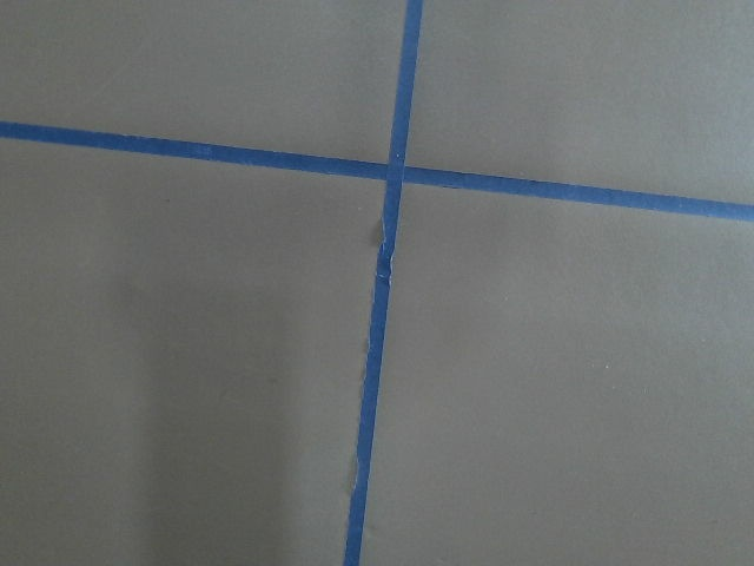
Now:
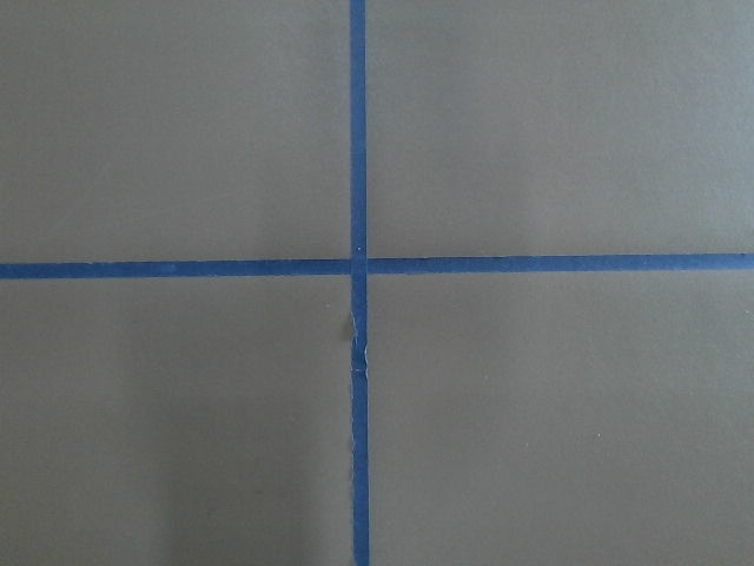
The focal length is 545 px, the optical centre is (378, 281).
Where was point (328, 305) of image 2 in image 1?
[359, 208]
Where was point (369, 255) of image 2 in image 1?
[407, 163]
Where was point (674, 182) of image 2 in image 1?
[723, 127]
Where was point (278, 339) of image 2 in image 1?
[307, 235]
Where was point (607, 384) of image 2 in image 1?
[623, 320]
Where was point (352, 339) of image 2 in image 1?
[380, 244]
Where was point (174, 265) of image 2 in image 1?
[210, 149]
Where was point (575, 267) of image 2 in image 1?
[611, 200]
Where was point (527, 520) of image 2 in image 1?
[526, 438]
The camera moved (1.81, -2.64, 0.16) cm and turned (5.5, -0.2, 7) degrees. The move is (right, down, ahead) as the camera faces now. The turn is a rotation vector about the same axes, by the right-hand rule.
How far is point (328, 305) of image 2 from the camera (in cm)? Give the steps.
Match in image 1: (359, 208)
Lens distortion: small
With the camera's turn undone = (359, 208) rotated by (-5.5, 0.2, -7) degrees = (356, 263)
Parallax in y = 263 − 305 = -42 px
Pixels from centre = 263 − 281 = -18 px
Depth = (focal length × move down − pixels from centre × move ahead) ÷ parallax = (545 × (-2.64) − (-18) × 0.16) ÷ (-42) = (-1438.8 − (-2.88)) ÷ (-42) = -1435.92 ÷ (-42) = 34.2 cm
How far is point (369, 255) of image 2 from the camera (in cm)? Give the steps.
Match in image 1: (407, 163)
Lens distortion: small
With the camera's turn undone = (407, 163) rotated by (-5.5, 0.2, -7) degrees = (397, 214)
Parallax in y = 214 − 255 = -41 px
Pixels from centre = 214 − 281 = -67 px
Depth = (focal length × move down − pixels from centre × move ahead) ÷ parallax = (545 × (-2.64) − (-67) × 0.16) ÷ (-41) = (-1438.8 − (-10.72)) ÷ (-41) = -1428.08 ÷ (-41) = 34.8 cm
